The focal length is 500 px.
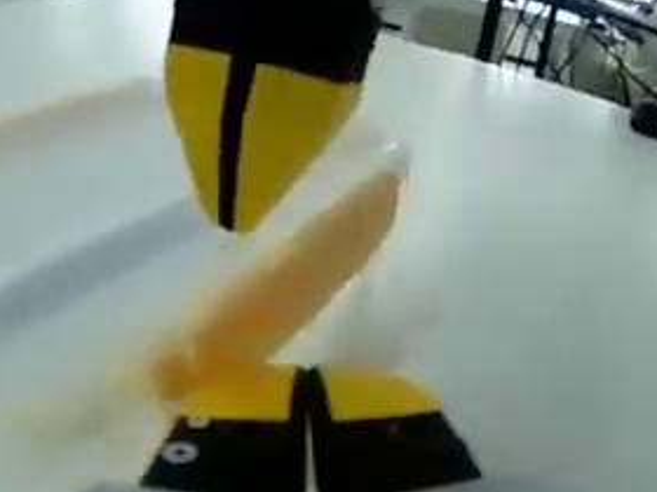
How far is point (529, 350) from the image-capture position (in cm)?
22.3

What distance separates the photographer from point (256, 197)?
12.8 centimetres

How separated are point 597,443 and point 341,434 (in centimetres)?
15.4

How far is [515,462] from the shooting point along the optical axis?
17.0 cm

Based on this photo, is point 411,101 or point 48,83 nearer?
point 48,83

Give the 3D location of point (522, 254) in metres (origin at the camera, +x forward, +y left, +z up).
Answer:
(0.291, -0.119, -0.009)

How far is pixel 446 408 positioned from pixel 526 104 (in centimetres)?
48.8

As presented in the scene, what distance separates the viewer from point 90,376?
0.174 m

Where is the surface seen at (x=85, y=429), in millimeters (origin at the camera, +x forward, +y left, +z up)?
(155, 84, -71)

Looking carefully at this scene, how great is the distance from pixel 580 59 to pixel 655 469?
1.664 meters

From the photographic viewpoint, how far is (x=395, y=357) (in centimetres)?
21.2

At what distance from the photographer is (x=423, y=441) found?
0.081 meters

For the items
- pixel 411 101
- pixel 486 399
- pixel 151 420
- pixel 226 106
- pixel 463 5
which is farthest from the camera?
pixel 463 5

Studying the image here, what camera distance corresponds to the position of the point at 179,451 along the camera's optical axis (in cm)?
7.8

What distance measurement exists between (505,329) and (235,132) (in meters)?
0.173

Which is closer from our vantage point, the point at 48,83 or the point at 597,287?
the point at 597,287

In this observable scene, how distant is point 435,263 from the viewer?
0.895 ft

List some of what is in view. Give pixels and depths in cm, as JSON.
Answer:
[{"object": "box", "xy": [48, 268], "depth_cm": 21.7}, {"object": "worktop", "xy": [576, 256], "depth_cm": 29.5}]
